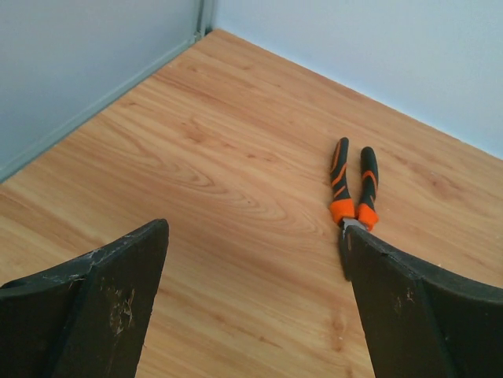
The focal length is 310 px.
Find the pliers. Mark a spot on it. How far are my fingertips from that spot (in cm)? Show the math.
Where the fingertips would meet: pixel (254, 230), depth ~ 14.9 cm
Pliers: pixel (364, 216), depth ~ 33.0 cm
Ahead = object depth - fingertip depth = 33.0 - 14.9 = 18.1 cm
Right of the fingertips ~ 11.7 cm
Down from the fingertips ~ 0.8 cm
Total distance = sqrt(ahead**2 + right**2 + down**2) = sqrt(18.1**2 + 11.7**2 + 0.8**2) = 21.6 cm
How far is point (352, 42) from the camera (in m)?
0.52
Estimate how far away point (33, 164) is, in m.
0.29
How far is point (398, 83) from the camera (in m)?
0.53
